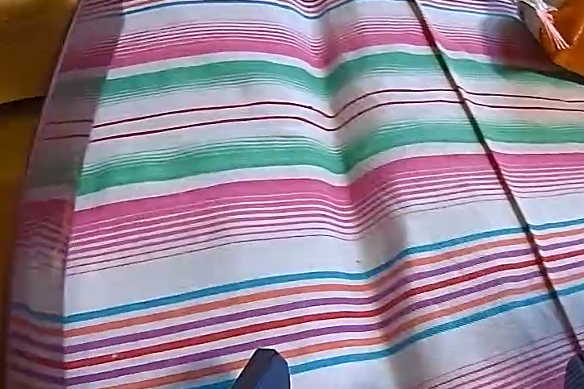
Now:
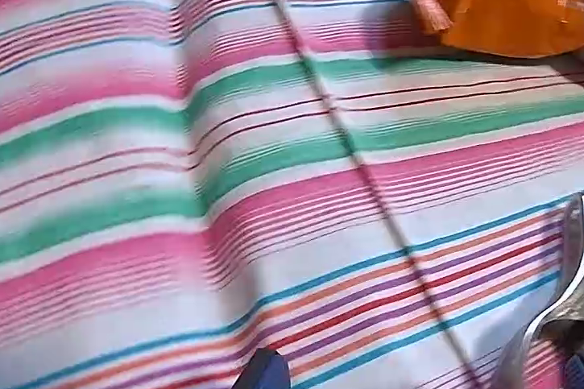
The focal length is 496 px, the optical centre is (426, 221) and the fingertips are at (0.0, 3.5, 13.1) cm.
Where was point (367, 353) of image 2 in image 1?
[493, 308]
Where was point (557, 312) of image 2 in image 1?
out of view
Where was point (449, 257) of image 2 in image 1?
[557, 240]
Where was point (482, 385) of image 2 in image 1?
[582, 348]
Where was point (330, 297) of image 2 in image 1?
[463, 256]
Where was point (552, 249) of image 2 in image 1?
out of view
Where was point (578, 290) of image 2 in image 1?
out of view
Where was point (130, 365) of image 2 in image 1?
[276, 292]
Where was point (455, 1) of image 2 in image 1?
[571, 26]
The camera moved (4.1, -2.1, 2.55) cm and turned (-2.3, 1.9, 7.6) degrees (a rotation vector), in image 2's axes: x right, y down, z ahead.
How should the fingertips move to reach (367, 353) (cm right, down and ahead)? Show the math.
In image 1: (493, 308)
Lens distortion: small
Without the rotation = (493, 308) rotated by (2.3, -1.9, -7.6) degrees = (486, 279)
Disparity in x = 486 − 367 = 119 px
Pixels from centre = 486 − 426 = 60 px
Depth = (focal length × move right − pixels from centre × move ahead) ÷ disparity = (496 × 4.1 − 60 × 2.55) ÷ 119 = (2033.6 − 153) ÷ 119 = 1880.6 ÷ 119 = 15.8 cm
Right of the camera = (x − centre x) × depth ÷ focal length = (367 − 426) × 15.8 ÷ 496 = -1.9 cm
Down from the camera = (y − centre y) × depth ÷ focal length = (353 − 221) × 15.8 ÷ 496 = 4.2 cm
Offset = (right, down, depth) − fingertips = (-1.9, 4.2, 15.8) − (0.0, 3.5, 13.1) = (-1.9, 0.7, 2.7) cm
If I closed now, would that point be between the fingertips? no
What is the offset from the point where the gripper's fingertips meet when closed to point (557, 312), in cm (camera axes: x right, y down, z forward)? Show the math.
In image 1: out of view, so can't triangulate
Depth ≈ 17.4 cm
Right of the camera ≈ 4.8 cm
Down from the camera ≈ 3.3 cm
Offset = (right, down, depth) − fingertips = (4.8, 3.3, 17.4) − (0.0, 3.5, 13.1) = (4.8, -0.2, 4.3) cm
If I closed now, would that point be between the fingertips? no
